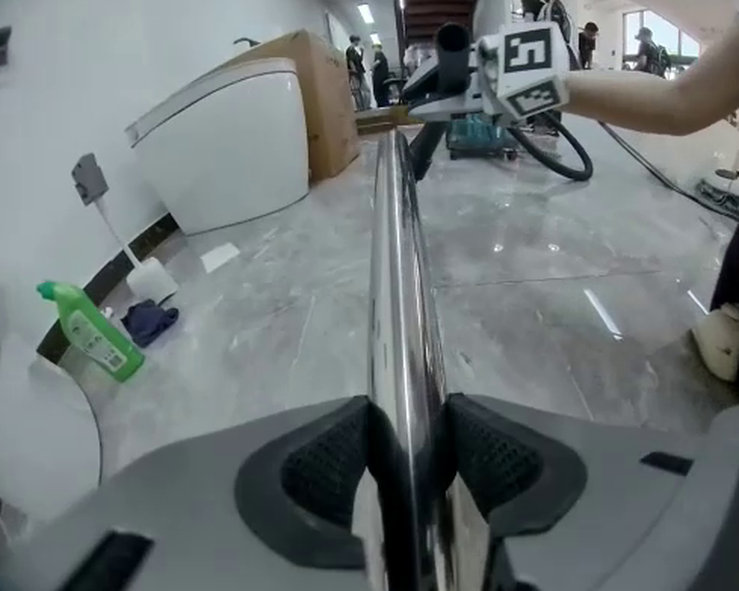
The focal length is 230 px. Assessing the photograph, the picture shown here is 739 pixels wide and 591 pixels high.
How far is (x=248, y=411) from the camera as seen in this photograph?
0.260m

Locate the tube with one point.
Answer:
[404,336]

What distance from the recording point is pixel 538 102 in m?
0.157

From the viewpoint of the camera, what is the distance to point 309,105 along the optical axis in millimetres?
780

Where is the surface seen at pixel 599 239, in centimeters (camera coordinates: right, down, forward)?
(50.1, -12.1, 34.7)

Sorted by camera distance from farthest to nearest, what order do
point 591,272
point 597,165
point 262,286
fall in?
point 597,165, point 262,286, point 591,272

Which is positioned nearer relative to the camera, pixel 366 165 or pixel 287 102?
pixel 287 102

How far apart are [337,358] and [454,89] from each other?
14.43 inches

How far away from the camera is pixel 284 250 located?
535 millimetres

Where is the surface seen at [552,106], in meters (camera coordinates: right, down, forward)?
(0.200, -0.217, 0.161)

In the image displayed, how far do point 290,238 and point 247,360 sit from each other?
1.163 ft

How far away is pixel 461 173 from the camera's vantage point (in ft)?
2.533

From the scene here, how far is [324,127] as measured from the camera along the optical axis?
2.777 ft

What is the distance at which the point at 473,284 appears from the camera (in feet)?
1.096

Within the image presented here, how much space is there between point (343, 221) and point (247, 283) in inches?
11.08

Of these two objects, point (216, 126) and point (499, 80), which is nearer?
point (499, 80)

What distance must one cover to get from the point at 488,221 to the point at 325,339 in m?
0.432

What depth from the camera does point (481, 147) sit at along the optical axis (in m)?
0.924
